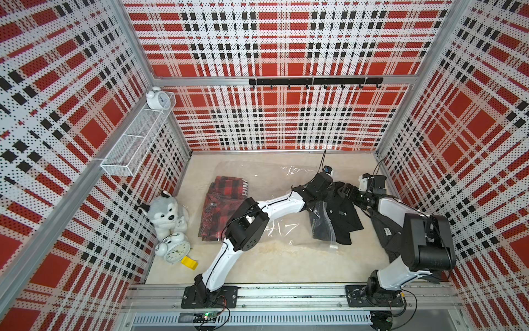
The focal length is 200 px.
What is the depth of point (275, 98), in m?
1.016
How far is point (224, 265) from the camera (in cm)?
59.6
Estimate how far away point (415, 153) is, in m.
0.969
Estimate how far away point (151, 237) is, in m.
0.914
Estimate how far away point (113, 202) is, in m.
0.707
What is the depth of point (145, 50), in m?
0.829
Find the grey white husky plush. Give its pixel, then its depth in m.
(168, 217), 0.782 m
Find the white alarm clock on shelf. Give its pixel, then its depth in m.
(156, 99), 0.813 m
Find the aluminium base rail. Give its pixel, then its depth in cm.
(259, 306), 74.2 cm
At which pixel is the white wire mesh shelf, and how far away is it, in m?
(125, 159), 0.694 m
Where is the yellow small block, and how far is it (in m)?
(188, 262), 0.815 m
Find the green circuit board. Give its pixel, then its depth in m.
(212, 315), 0.700 m
